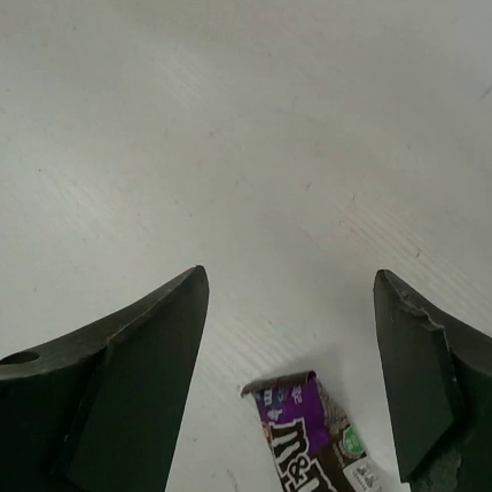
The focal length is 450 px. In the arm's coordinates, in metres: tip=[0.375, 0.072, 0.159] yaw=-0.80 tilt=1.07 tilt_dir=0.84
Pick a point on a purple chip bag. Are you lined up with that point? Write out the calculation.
Purple chip bag: at (320, 455)
Spot straight below the gripper: (326, 295)
Offset right in the picture ≈ -0.001 m
Offset up in the picture ≈ -0.091 m
Picture right, in the arm's axes = (cos(yaw), sin(yaw)) = (cos(-0.80), sin(-0.80)) = (0.697, -0.717)
Picture up, in the arm's axes = (-sin(yaw), cos(yaw)) = (0.717, 0.697)
Move = offset right * picture right + offset up * picture up = -0.001 * (0.697, -0.717) + (-0.091) * (0.717, 0.697) = (-0.066, -0.063) m
Target = tip + move = (0.375, 0.072) + (-0.066, -0.063) = (0.309, 0.009) m
Length of the move = sqrt((-0.066)^2 + (-0.063)^2) = 0.091 m
Lined up (within 0.02 m)? 0.091 >= 0.02, so no
